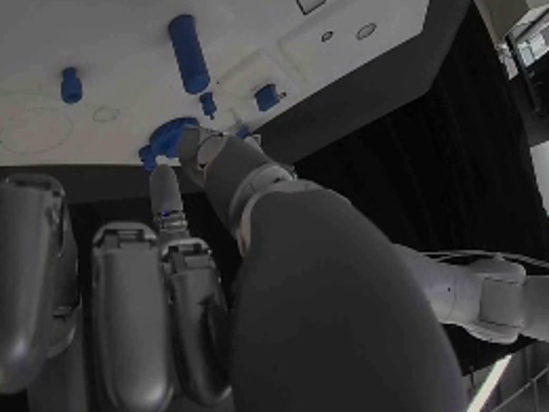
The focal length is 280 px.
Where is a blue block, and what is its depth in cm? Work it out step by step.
Location: (194, 70)
Opposite edges: (178, 18), (199, 91)
Span in the image = √((199 − 178)² + (91 − 18)²) = 76 px
Real span ≈ 3.9 cm
Distance = focal length × real span ÷ span in the image = 280 × 3.9 ÷ 76 = 14.4 cm
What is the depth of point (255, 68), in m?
0.249
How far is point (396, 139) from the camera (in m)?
1.219
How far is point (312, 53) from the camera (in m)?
0.256
